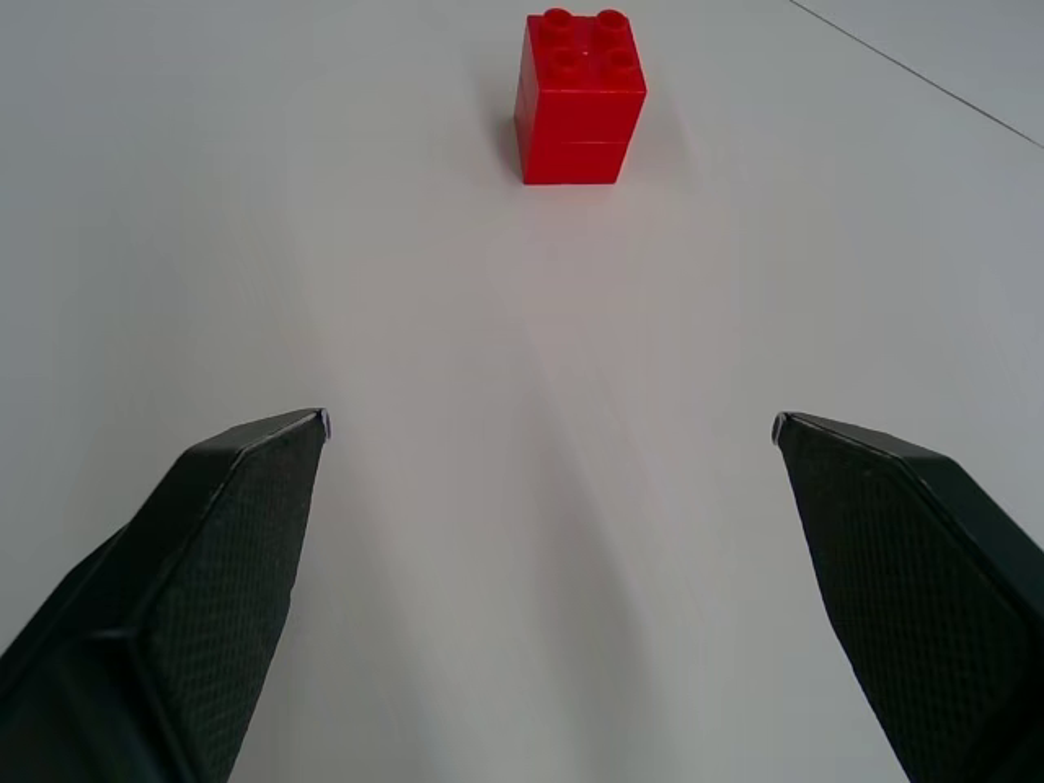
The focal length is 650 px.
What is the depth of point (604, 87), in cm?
17.3
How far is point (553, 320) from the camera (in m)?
0.180
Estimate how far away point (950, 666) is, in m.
0.062
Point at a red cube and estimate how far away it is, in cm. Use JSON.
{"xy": [579, 97], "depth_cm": 17.4}
